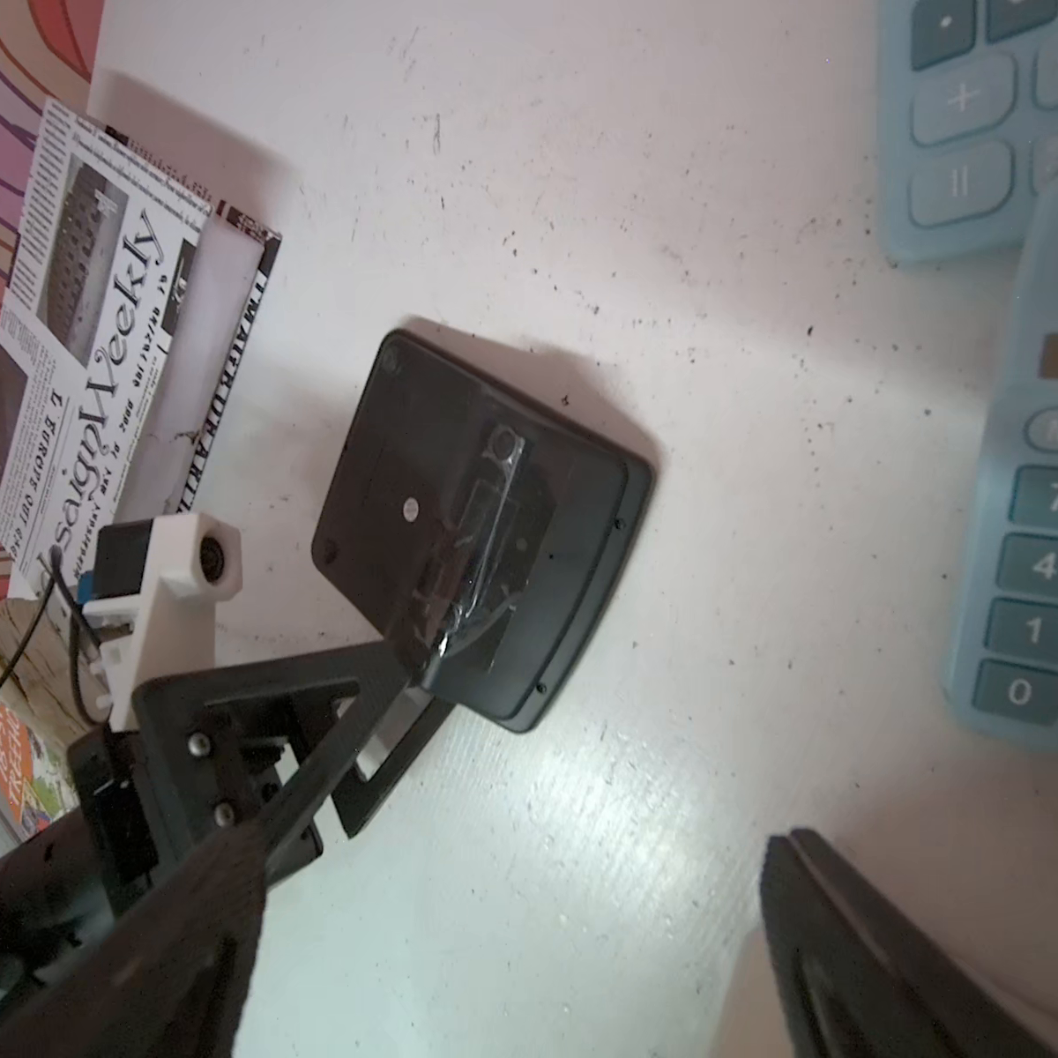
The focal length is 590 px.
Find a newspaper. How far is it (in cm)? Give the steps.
Location: (108, 229)
Edge pixels: (33, 584), (130, 148)
Apparent size = √((130 − 33)² + (584 − 148)²) = 447 px
Physical size ≈ 24.5 cm
Depth = focal length × physical size / apparent size = 590 × 24.5 / 447 = 32.3 cm
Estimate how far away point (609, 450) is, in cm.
21.5
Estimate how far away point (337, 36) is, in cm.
29.6
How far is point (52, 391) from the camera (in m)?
0.36
